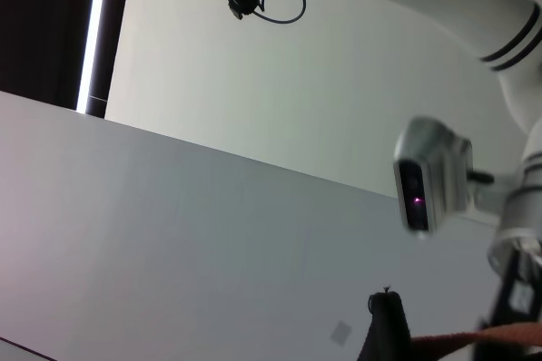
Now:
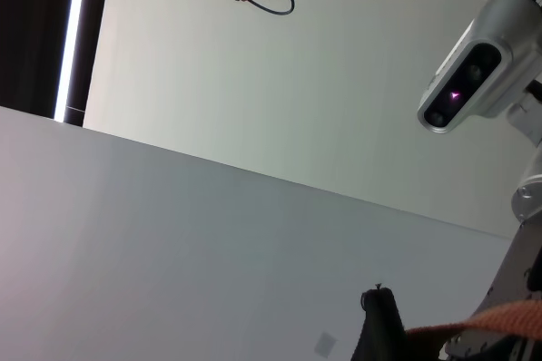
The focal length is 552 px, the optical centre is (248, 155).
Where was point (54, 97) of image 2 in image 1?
[77, 87]
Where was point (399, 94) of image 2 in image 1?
[419, 87]
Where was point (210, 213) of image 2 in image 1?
[229, 205]
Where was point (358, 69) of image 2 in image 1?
[378, 61]
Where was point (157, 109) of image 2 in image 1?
[177, 99]
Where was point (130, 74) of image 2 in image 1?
[151, 65]
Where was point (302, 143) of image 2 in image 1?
[321, 135]
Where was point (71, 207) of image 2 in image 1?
[97, 197]
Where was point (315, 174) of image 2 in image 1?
[333, 166]
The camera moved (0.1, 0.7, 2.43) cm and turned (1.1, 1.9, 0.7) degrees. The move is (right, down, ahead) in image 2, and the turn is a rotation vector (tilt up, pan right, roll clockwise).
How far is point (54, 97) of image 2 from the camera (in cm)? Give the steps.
In image 1: (77, 87)
Lens distortion: small
Without the rotation = (77, 87) rotated by (-1.1, -1.9, -0.7) degrees = (56, 99)
Disparity in x = 56 - 54 = 2 px, too small to triangulate
Depth by eye ≈ 342.1 cm
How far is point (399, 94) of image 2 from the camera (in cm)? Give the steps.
In image 1: (419, 87)
Lens distortion: small
Without the rotation = (419, 87) rotated by (-1.1, -1.9, -0.7) degrees = (398, 96)
Disparity in y = 96 - 94 = 2 px, too small to triangulate
Depth by eye ≈ 235.8 cm
